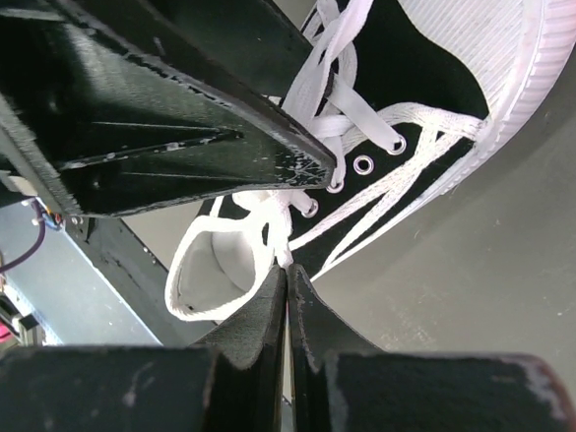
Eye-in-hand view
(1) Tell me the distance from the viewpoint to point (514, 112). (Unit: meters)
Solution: 0.135 meters from the camera.
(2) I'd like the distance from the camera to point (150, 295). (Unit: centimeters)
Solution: Maybe 43.5 centimeters.
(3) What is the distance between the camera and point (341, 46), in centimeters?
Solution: I'd estimate 13.4 centimeters.
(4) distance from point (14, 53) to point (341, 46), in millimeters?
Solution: About 95 millimeters apart.
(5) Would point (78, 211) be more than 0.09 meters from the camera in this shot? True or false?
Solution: True.
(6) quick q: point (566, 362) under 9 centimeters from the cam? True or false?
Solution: False.
